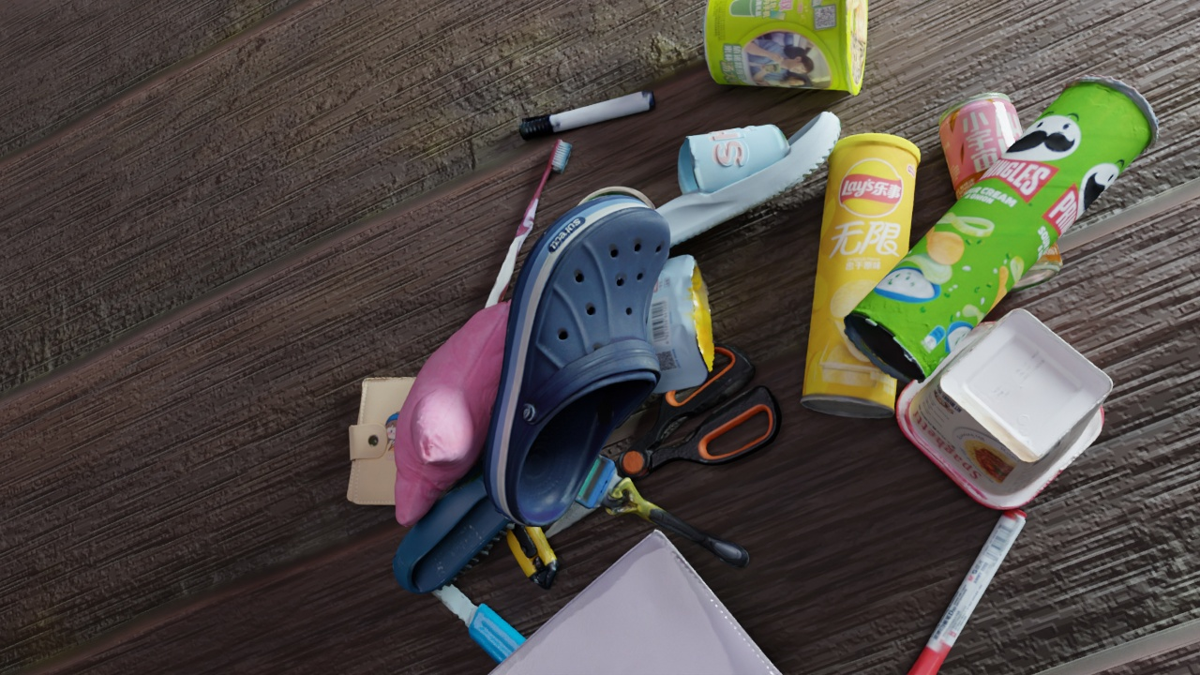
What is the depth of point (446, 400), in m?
0.616
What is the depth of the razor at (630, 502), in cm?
67.7
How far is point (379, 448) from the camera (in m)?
0.754
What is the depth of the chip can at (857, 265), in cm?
67.0
